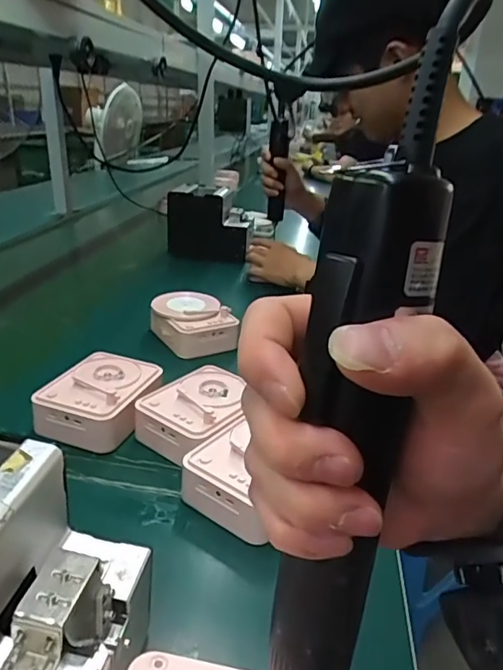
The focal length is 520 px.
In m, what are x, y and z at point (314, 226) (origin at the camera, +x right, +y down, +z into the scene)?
(0.129, -0.222, 1.053)

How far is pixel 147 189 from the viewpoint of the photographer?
212.6cm

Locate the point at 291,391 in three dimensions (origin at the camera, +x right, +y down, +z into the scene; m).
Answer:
(0.012, 0.017, 0.159)

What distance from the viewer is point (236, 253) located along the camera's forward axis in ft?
3.775

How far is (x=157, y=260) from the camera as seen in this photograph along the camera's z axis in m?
1.203

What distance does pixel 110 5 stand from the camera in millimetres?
1388

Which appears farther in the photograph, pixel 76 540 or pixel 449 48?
pixel 76 540

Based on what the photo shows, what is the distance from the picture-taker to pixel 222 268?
3.875ft

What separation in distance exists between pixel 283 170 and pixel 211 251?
260 mm

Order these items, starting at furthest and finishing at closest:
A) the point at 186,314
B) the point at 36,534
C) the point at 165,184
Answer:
the point at 165,184 → the point at 186,314 → the point at 36,534

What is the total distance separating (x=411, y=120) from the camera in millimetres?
159

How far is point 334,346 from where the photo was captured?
0.468 ft

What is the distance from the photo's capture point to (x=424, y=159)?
0.163 meters

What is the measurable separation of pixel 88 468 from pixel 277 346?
1.282 ft

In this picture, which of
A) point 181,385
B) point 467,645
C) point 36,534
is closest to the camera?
point 467,645

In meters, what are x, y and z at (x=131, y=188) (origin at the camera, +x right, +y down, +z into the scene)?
(-0.501, -0.612, 2.145)

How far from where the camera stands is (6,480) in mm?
271

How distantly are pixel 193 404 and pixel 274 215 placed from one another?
578 mm

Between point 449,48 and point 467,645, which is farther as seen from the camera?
point 467,645

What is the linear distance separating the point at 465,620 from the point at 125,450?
39.1 cm

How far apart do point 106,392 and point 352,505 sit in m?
0.415

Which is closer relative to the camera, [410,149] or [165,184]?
[410,149]

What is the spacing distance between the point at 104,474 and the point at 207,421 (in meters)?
0.109
